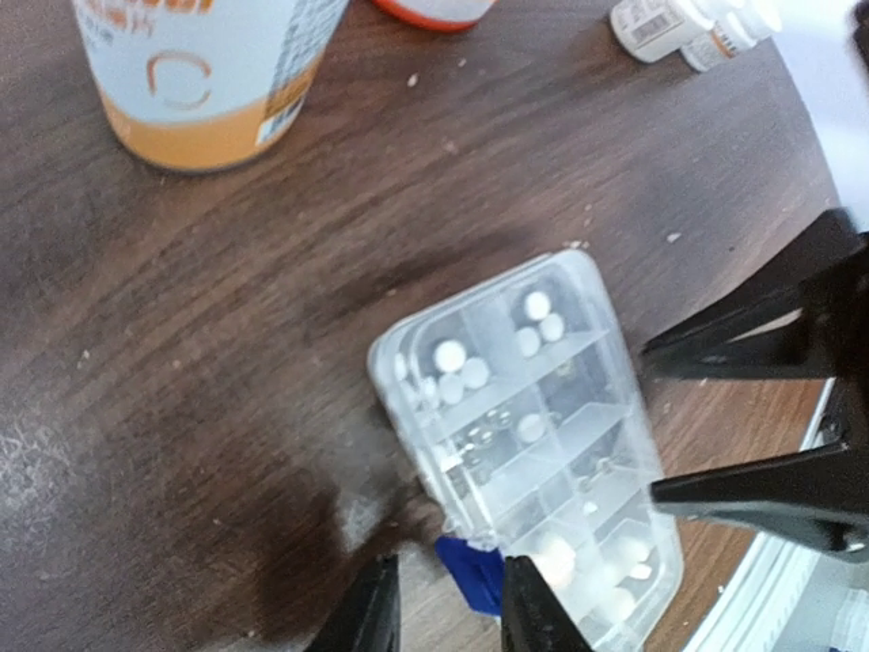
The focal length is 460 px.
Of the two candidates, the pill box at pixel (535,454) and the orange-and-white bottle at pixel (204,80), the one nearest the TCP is the pill box.
